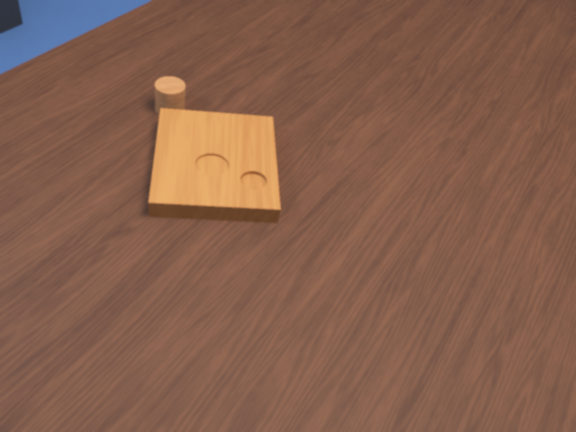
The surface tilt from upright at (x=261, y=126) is 90 deg.
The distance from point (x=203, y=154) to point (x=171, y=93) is 10 centimetres.
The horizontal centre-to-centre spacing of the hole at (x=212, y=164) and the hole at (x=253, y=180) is 5 centimetres.
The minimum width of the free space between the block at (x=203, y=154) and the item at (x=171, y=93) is 1 centimetre.
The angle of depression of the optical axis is 46 deg.
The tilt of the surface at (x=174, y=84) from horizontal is 0 deg.
